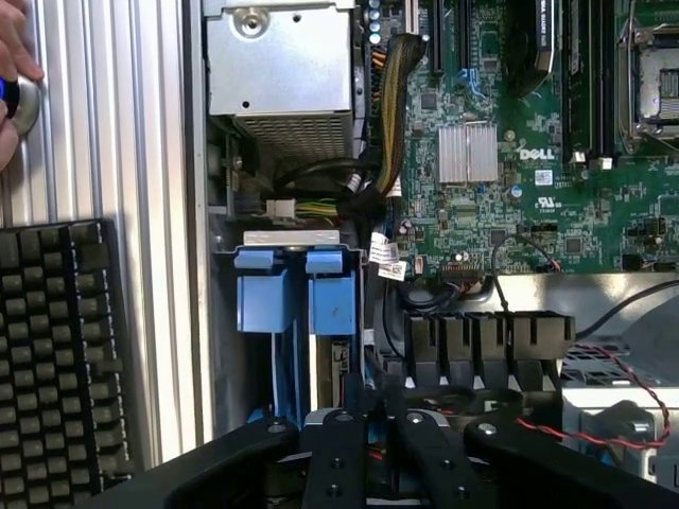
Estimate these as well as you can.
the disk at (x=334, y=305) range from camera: 19.3 cm
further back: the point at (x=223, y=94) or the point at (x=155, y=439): the point at (x=155, y=439)
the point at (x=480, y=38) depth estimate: 32.1 cm
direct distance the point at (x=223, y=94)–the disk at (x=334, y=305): 10.6 cm
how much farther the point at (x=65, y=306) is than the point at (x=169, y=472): 24.4 cm
